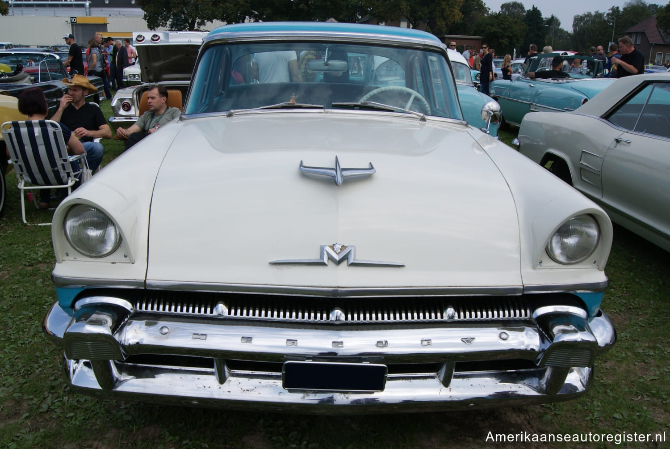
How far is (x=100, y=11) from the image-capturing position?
76.9m

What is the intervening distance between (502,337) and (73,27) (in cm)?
7897

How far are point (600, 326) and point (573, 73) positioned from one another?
9477 millimetres

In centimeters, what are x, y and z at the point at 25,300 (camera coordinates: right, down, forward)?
(-202, 49, 353)

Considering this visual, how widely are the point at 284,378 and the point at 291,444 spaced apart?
1.87ft

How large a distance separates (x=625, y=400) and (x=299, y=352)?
1807mm

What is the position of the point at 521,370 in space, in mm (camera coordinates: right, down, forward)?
(694, 545, 2014)

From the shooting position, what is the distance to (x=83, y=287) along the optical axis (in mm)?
1935

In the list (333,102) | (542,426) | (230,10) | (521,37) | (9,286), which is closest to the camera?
(542,426)

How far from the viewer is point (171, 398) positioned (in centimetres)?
188

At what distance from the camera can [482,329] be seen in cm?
188

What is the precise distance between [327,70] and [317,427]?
1936 mm

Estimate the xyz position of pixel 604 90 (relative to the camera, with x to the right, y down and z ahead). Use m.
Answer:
(2.42, -1.21, 4.87)

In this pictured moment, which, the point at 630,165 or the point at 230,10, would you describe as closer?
the point at 630,165

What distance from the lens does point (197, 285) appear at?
72.6 inches

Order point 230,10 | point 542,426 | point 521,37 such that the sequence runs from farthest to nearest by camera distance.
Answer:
point 521,37, point 230,10, point 542,426

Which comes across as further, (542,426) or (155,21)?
(155,21)

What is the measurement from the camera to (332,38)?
10.5 feet

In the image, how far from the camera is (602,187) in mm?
4332

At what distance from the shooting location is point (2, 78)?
26.7 feet

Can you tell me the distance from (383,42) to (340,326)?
200 centimetres

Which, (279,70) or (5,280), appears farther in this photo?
(5,280)

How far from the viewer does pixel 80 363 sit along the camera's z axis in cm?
201
